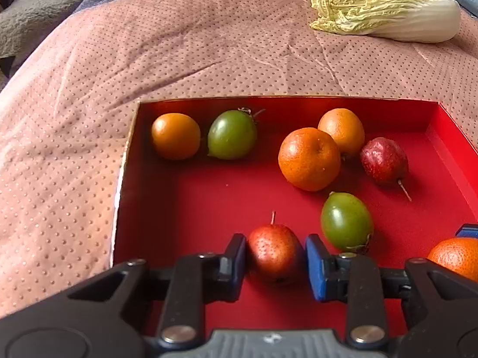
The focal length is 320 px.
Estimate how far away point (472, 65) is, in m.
0.354
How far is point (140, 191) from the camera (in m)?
0.177
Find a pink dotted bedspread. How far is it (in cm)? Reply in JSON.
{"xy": [226, 38], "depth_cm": 31.5}
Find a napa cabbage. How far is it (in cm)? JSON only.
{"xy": [386, 10], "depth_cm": 33.8}
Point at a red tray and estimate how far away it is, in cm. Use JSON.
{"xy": [469, 155], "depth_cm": 21.5}
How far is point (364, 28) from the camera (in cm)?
35.3
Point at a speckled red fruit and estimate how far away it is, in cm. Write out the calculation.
Position in the image: (274, 253)
Edges: (268, 224), (286, 278)
Size in the image = sqrt((286 - 268)^2 + (278 - 224)^2) = 57 px
Actual size ≈ 2.7 cm
Distance = focal length * actual size / size in the image = 320 * 2.7 / 57 = 15.2 cm
